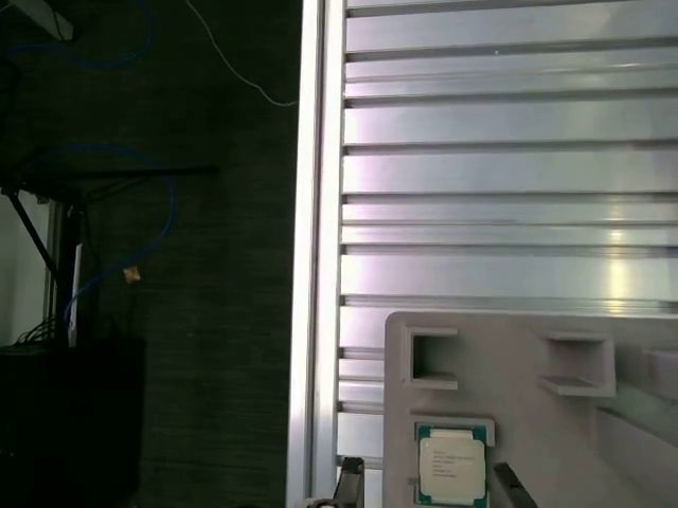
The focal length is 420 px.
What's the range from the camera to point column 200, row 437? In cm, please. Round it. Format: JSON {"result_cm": 115}
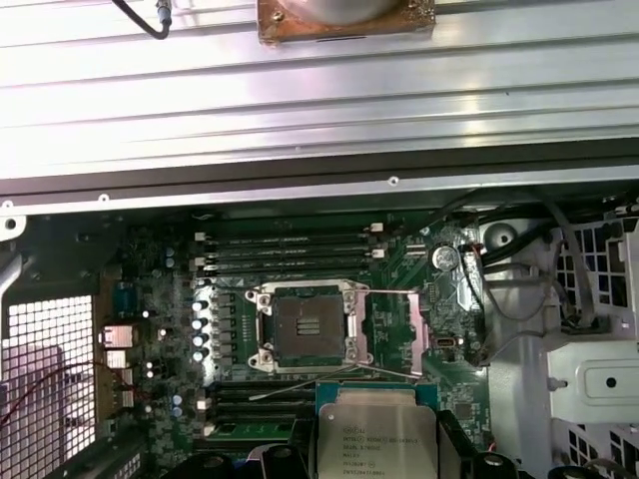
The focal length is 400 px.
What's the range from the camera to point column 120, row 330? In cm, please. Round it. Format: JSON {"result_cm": 31}
